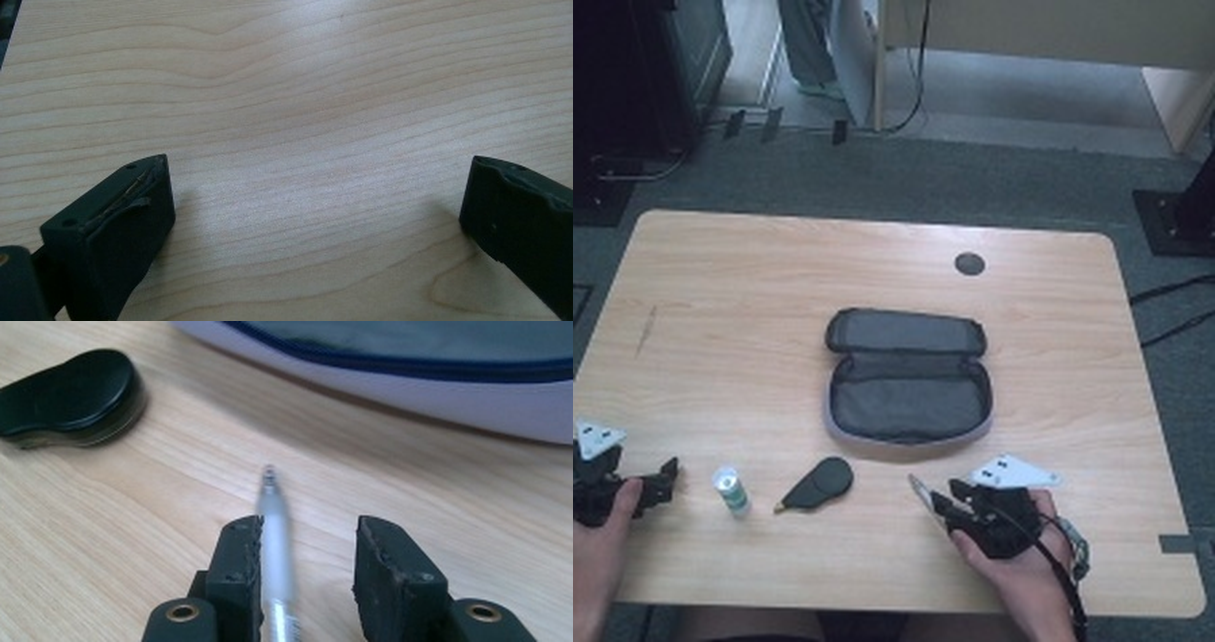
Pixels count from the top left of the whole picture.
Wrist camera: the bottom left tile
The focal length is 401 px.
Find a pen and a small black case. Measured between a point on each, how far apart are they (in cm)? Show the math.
Pen: at (282, 580), depth: about 13.4 cm
Small black case: at (61, 395), depth: about 17.6 cm
Offset in the image plane: about 12.3 cm
Depth offset = 17.6 - 13.4 = 4.2 cm
Total distance = sqrt(offset in the image plane^2 + depth offset^2) = sqrt(12.3^2 + 4.2^2) = 13.0 cm
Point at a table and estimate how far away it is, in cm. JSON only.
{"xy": [26, 560], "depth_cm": 15.9}
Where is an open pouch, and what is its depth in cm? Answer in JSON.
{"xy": [456, 387], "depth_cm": 12.0}
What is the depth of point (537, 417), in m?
0.124
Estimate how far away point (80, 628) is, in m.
0.142
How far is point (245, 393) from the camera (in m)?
0.181
